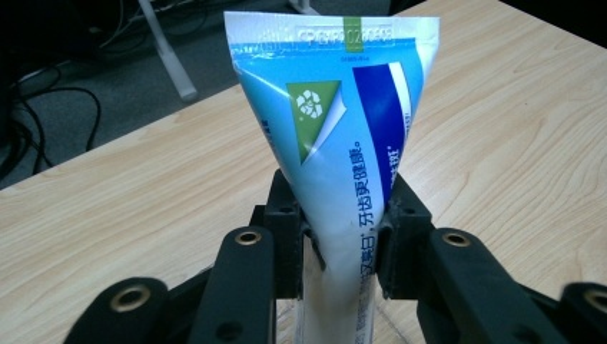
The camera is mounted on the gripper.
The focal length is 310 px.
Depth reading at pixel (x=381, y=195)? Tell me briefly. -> From the lens, pixel (x=381, y=195) is about 8.3 cm away.
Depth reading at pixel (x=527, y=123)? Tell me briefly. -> From the lens, pixel (x=527, y=123) is about 30.8 cm away.
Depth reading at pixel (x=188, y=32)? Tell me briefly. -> From the lens, pixel (x=188, y=32) is about 159.2 cm away.
